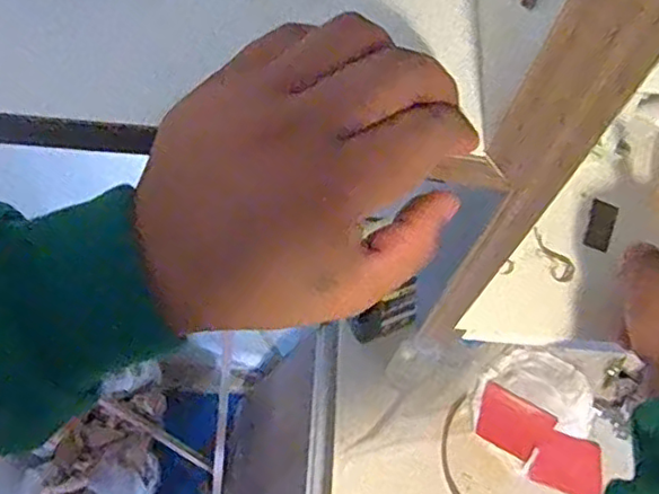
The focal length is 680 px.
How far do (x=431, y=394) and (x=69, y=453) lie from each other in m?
0.91

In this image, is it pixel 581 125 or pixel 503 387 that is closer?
pixel 581 125

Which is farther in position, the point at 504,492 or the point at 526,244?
the point at 504,492

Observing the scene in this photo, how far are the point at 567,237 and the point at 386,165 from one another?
305 millimetres

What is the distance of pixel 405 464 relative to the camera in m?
1.02

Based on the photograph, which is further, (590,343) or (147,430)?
(147,430)

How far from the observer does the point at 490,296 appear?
1.529ft

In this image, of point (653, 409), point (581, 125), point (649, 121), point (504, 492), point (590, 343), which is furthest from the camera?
point (504, 492)

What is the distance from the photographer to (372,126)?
0.22 metres

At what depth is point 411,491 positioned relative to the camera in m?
1.01

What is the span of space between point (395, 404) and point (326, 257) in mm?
852

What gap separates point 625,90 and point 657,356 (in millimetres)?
193

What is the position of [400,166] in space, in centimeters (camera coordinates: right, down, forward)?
(2.3, -2.6, 22.3)

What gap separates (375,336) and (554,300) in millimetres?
607

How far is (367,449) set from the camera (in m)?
1.02

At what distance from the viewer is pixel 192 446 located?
1729 mm

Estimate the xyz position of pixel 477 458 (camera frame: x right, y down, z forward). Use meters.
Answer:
(0.220, 0.314, 1.025)

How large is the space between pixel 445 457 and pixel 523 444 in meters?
0.12

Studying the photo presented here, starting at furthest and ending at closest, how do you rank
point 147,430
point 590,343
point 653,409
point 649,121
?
point 147,430 > point 649,121 > point 590,343 > point 653,409

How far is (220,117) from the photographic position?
0.23 meters

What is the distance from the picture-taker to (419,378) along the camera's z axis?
1.06 meters

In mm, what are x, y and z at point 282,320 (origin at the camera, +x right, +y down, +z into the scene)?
(-17, 27, 254)

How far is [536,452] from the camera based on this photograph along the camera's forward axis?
1.01m
